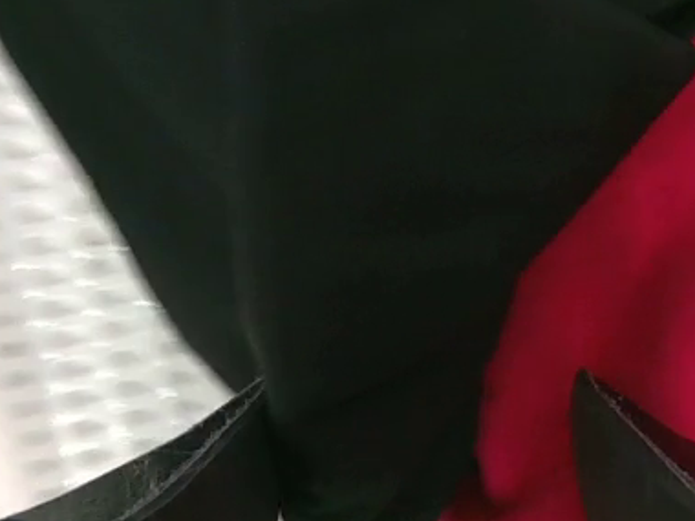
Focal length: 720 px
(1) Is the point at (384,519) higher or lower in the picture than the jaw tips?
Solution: In the picture, the point at (384,519) appears lower than the jaw tips.
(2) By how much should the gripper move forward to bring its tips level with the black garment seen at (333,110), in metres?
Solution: Measured along the approach axis, the fingertips are short of the black garment seen at (333,110) by 0.024 metres.
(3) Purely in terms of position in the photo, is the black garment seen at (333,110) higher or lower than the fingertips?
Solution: In the photo, the black garment seen at (333,110) appears higher than the fingertips.
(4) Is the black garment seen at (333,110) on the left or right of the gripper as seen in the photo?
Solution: With the gripper as reference, the black garment seen at (333,110) sits to the left.
